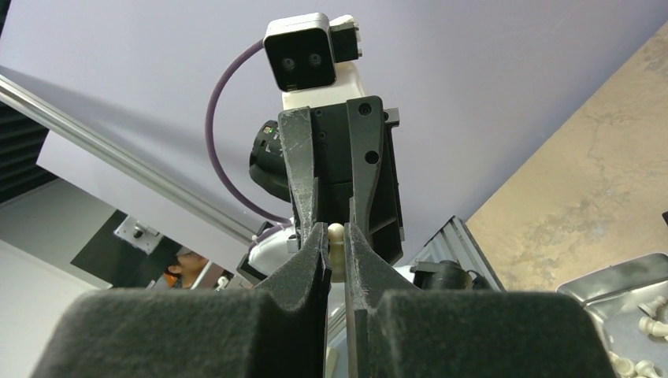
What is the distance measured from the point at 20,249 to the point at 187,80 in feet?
11.16

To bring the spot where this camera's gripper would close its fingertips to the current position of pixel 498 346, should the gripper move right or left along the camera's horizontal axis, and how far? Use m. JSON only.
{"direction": "right", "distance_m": 0.016}

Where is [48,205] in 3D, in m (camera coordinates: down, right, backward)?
(0.107, -2.742, -3.175)

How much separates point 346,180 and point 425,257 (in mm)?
577

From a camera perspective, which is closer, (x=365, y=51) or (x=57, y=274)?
(x=365, y=51)

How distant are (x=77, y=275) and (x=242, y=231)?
120.89 inches

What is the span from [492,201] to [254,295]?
0.70 meters

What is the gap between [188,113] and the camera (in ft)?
2.19

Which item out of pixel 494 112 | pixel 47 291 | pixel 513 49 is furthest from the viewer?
pixel 47 291

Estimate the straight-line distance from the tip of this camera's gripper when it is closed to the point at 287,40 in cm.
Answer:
13.2

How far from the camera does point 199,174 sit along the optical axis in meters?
0.73

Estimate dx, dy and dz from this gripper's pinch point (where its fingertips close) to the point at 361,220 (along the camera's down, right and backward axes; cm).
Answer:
(-0.2, 1.2, -1.6)

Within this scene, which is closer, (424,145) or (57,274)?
(424,145)

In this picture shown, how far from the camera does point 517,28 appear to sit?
1.911ft

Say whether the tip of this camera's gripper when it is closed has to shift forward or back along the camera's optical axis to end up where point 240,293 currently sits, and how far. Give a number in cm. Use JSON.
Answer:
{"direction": "back", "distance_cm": 11.5}

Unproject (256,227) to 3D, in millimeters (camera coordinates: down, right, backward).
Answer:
(77, -192, -785)

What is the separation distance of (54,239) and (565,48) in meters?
3.90

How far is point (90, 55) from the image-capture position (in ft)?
2.06

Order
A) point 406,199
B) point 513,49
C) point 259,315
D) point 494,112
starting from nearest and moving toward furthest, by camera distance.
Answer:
point 259,315 → point 513,49 → point 494,112 → point 406,199

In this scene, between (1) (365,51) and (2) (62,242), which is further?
(2) (62,242)

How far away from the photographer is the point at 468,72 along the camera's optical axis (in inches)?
24.20

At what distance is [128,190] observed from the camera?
31.38 inches

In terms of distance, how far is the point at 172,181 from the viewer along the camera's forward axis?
0.73m

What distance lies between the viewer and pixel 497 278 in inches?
21.48

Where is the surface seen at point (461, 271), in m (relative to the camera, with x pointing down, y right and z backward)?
(0.101, 0.158, -0.447)

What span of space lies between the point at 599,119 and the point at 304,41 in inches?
21.78

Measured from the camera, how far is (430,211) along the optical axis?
2.433 ft
